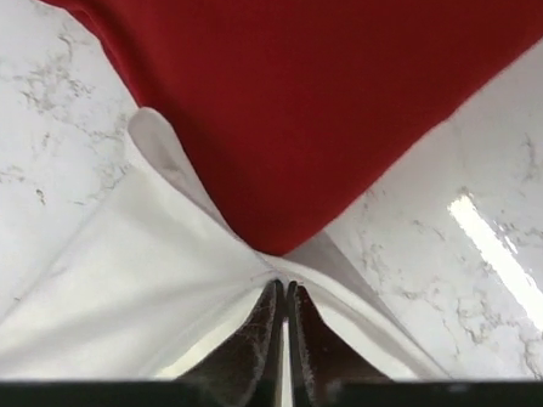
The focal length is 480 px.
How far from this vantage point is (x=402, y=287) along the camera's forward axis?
209 mm

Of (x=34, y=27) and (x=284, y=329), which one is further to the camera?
(x=34, y=27)

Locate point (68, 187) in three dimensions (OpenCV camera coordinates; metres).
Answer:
(-0.107, -0.008, 0.255)

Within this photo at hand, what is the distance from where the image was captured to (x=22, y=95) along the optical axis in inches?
10.21

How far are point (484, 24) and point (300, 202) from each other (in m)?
0.09

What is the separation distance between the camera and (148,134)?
0.20 metres

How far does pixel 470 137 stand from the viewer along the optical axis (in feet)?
0.65

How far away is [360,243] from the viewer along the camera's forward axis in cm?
21.3

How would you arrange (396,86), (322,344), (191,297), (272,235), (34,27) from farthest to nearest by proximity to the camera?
(34,27) → (191,297) → (272,235) → (396,86) → (322,344)

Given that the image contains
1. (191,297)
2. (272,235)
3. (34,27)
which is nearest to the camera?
(272,235)

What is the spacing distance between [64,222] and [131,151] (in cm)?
7.9

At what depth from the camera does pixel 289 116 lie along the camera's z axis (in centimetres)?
18.6

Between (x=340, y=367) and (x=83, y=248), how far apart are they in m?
0.20

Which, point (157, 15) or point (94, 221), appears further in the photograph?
point (94, 221)

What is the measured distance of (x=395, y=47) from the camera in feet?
0.57

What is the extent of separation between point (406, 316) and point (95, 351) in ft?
0.54

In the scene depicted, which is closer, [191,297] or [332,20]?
[332,20]

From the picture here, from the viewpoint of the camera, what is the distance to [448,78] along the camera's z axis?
0.17 meters

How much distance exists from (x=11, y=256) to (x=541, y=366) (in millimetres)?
275

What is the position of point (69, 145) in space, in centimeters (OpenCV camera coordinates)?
(-10.5, -3.0, 25.3)

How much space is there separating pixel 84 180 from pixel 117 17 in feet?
0.28

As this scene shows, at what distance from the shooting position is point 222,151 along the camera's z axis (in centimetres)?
19.6

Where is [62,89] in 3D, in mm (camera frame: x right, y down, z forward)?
(-107, -59, 252)
